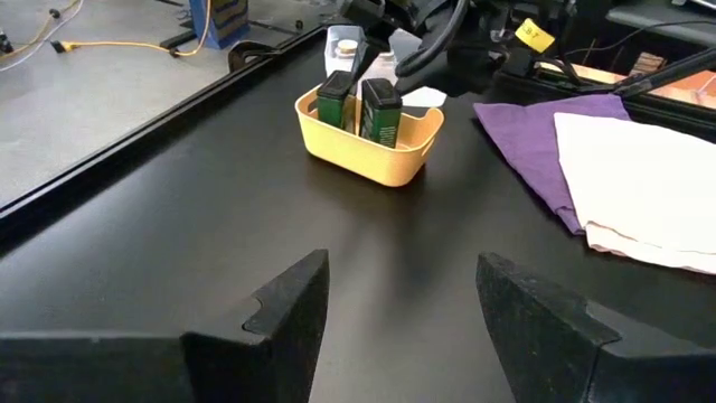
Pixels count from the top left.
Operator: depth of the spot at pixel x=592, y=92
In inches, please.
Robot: Around 23.0 in
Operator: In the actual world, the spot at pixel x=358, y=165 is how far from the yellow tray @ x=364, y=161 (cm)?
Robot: Around 1.1 cm
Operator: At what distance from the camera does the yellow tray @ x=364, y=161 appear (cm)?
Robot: Around 39.2 cm
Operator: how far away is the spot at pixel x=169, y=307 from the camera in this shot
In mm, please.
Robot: Around 287 mm
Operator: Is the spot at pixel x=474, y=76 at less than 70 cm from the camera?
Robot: Yes
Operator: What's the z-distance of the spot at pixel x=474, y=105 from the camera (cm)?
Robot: Around 52.0 cm
